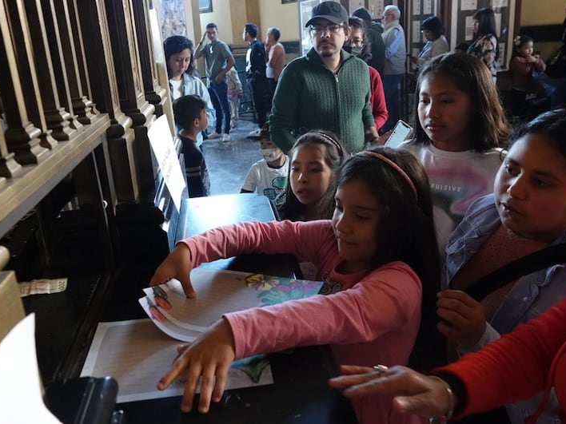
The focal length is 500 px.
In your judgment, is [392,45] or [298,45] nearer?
[392,45]

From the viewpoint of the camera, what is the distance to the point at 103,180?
1134 mm

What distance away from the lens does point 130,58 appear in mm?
1286

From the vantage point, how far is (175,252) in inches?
40.8

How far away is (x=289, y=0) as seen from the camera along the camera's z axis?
26.9ft

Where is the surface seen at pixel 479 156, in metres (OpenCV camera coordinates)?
(0.59, -0.17, 1.48)

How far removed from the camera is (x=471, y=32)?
5.70 m

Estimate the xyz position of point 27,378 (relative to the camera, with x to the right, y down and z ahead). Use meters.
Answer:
(-0.21, 0.13, 0.41)

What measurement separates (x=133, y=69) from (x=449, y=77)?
89cm

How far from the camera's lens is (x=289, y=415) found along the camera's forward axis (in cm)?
67

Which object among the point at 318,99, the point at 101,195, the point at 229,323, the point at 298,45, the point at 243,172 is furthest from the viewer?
the point at 298,45

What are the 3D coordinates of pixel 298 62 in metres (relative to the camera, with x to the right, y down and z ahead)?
(0.07, -0.67, 2.24)

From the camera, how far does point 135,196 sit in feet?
4.01

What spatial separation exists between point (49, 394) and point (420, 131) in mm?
1334

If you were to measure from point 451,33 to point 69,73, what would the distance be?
18.3 ft

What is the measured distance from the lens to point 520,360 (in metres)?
0.81

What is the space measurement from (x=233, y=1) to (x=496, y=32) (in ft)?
15.3

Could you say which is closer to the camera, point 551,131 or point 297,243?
point 551,131

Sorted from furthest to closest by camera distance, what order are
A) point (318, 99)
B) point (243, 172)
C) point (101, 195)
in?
point (243, 172), point (318, 99), point (101, 195)

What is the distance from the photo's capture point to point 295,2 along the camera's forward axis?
814 cm

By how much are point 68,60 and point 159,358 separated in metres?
0.62

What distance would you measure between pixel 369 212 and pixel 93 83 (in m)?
0.70

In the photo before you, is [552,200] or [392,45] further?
[392,45]
